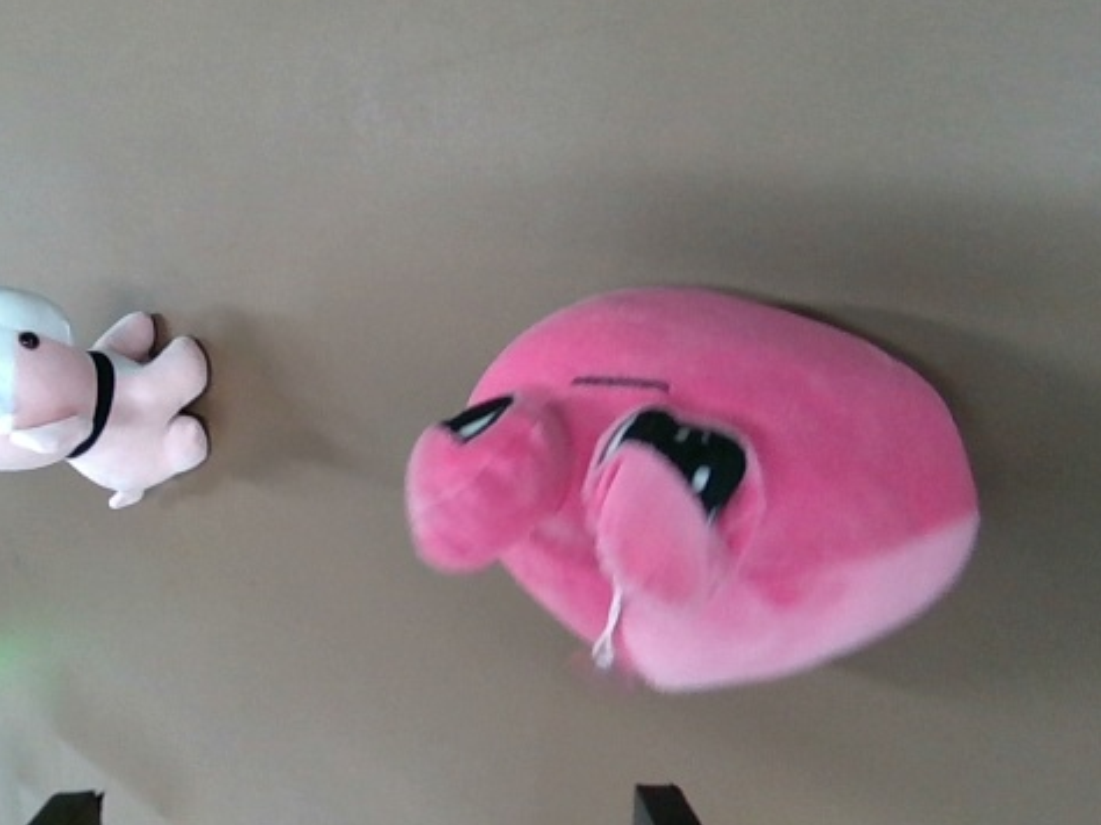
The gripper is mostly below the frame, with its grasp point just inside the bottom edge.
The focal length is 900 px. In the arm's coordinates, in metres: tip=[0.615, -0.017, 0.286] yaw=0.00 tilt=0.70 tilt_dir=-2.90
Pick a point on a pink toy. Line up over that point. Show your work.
Pink toy: at (725, 484)
Going straight down, the gripper lands at: (629, 613)
Gap right in the image ≈ 0.017 m
Gap up in the image ≈ 0.034 m
Image right, in the arm's axes = (cos(yaw), sin(yaw)) = (cos(0.00), sin(0.00)) = (1.000, 0.000)
Image up, in the arm's axes = (-sin(yaw), cos(yaw)) = (0.000, 1.000)
Move = gap right × image right + gap up × image up = 0.017 × (1.000, 0.000) + 0.034 × (0.000, 1.000) = (0.017, 0.034) m
Target = tip + move = (0.615, -0.017) + (0.017, 0.034) = (0.632, 0.017) m
Distance to move = √(0.017² + 0.034²) = 0.038 m
Lined up before the move (within 0.02 m)? 0.038 ≥ 0.02, so no
